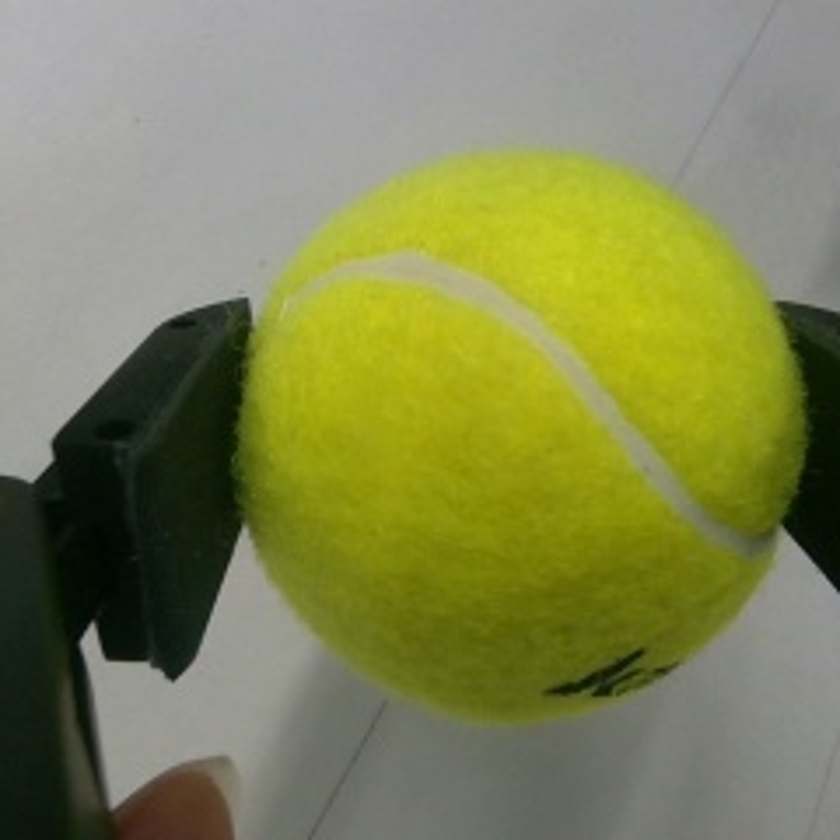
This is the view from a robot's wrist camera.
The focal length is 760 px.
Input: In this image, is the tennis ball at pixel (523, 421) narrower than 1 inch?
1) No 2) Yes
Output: 1) No
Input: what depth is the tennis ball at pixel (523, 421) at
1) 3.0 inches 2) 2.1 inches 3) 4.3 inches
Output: 1) 3.0 inches
